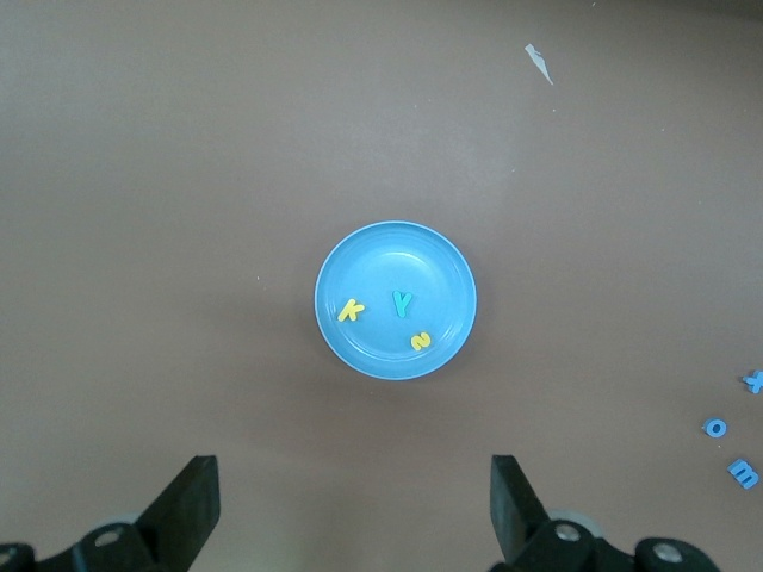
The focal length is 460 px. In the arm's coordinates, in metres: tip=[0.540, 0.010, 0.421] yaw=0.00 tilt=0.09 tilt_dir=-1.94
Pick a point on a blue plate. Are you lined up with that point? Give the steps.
Blue plate: at (396, 291)
Spot straight below the gripper: (388, 282)
Gap right in the image ≈ 0.010 m
Gap up in the image ≈ -0.012 m
Image right, in the arm's axes = (cos(yaw), sin(yaw)) = (cos(0.00), sin(0.00)) = (1.000, 0.000)
Image up, in the arm's axes = (-sin(yaw), cos(yaw)) = (0.000, 1.000)
Move = gap right × image right + gap up × image up = 0.010 × (1.000, 0.000) + (-0.012) × (0.000, 1.000) = (0.010, -0.012) m
Target = tip + move = (0.540, 0.010) + (0.010, -0.012) = (0.550, -0.002) m
Length of the move = √(0.010² + (-0.012)²) = 0.016 m
Lined up (within 0.02 m)? 0.016 < 0.02, so yes
